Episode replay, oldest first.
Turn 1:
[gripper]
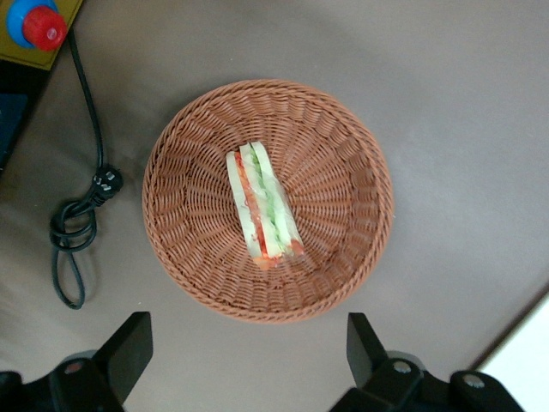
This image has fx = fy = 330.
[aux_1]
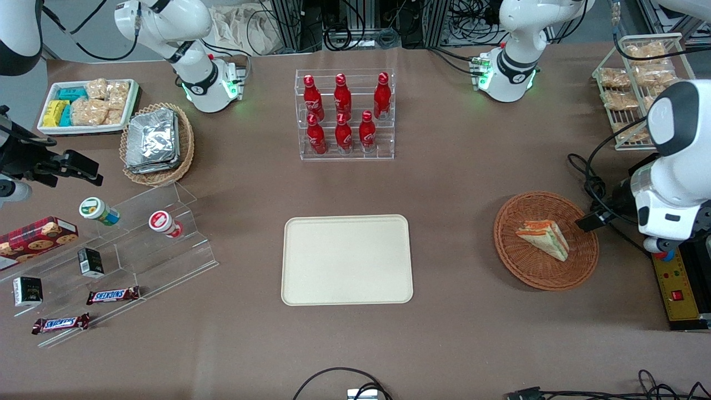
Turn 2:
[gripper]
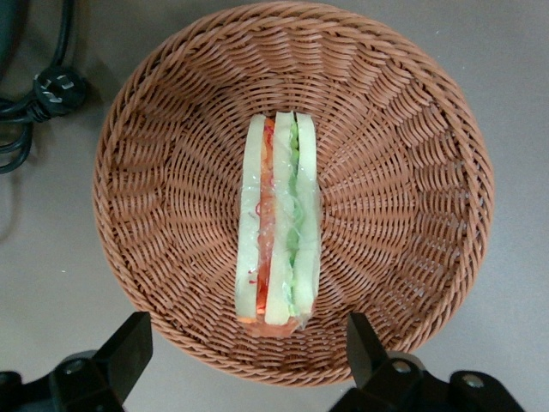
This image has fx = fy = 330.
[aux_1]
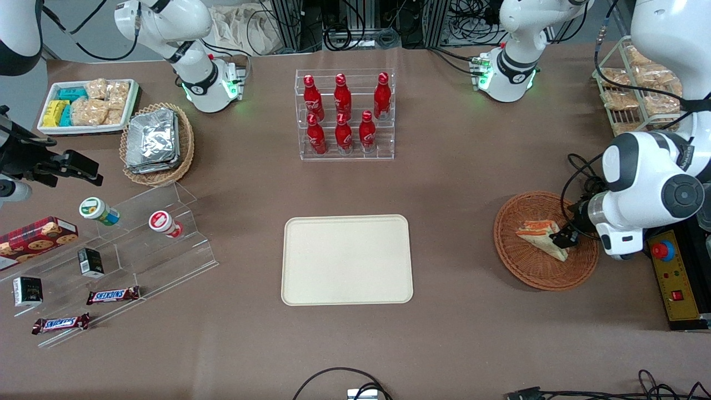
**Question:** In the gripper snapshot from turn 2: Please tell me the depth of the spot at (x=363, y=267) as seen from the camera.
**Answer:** 290 millimeters.

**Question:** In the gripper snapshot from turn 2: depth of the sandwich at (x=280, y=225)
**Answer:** 202 millimeters.

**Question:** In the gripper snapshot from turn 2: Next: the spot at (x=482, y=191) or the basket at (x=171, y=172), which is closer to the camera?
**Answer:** The spot at (x=482, y=191).

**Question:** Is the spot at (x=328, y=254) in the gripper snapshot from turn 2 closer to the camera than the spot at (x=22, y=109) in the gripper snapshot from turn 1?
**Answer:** Yes.

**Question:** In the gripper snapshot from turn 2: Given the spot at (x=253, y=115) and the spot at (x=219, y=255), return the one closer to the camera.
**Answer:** The spot at (x=253, y=115).

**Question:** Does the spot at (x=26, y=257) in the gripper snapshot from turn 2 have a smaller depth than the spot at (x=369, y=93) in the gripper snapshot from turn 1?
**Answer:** Yes.

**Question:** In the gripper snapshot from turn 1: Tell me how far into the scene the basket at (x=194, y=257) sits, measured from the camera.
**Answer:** 438 millimeters.

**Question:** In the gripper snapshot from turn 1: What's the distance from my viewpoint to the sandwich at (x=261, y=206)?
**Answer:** 347 millimeters.

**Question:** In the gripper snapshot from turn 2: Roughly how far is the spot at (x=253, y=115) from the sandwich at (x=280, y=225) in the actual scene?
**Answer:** 101 millimeters.

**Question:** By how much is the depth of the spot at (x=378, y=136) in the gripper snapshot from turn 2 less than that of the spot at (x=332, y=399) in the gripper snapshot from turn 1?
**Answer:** 255 millimeters.

